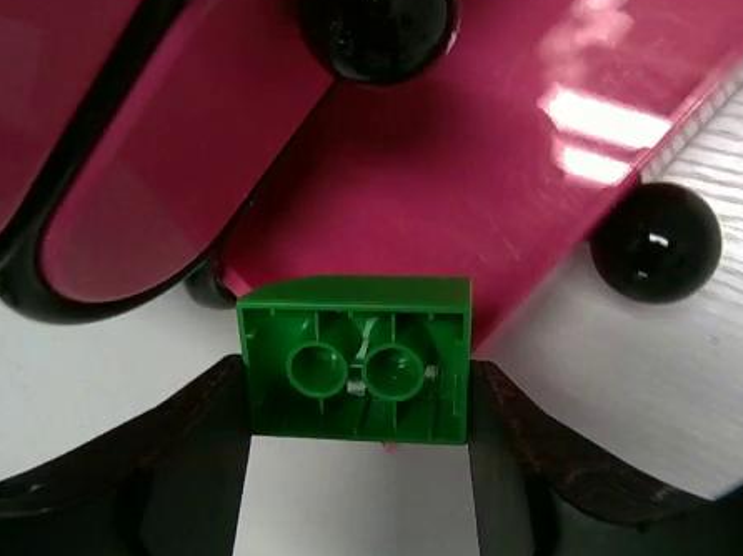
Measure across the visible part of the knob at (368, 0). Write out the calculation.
Physical size ≈ 2.9 cm
Endpoints: (297, 0), (453, 0)
Apparent size = 453 - 297 = 156 px
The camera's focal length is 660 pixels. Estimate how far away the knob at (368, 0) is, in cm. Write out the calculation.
Distance from the camera = focal length * physical size / apparent size = 660 * 2.9 / 156 = 12.3 cm
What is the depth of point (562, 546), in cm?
6.6
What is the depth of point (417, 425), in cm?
14.5
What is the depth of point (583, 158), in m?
0.192
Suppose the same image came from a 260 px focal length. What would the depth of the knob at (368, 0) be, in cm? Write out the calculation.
Distance from the camera = focal length * physical size / apparent size = 260 * 2.9 / 156 = 4.8 cm
